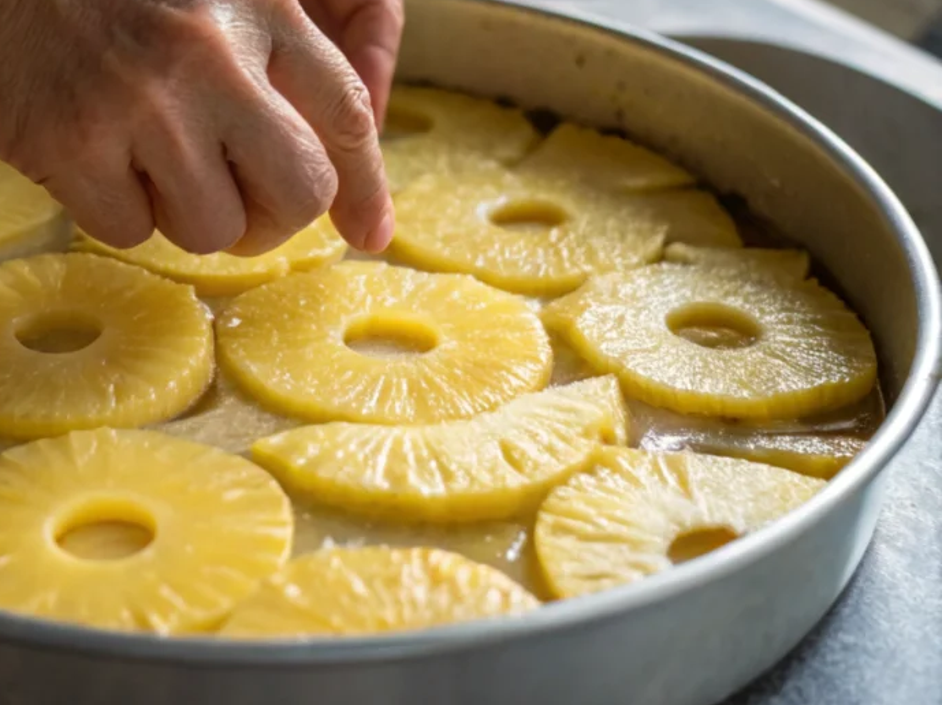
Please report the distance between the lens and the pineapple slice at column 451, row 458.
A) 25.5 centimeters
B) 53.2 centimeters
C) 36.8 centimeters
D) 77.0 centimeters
B) 53.2 centimeters
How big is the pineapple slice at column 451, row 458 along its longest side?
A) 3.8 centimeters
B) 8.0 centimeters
B) 8.0 centimeters
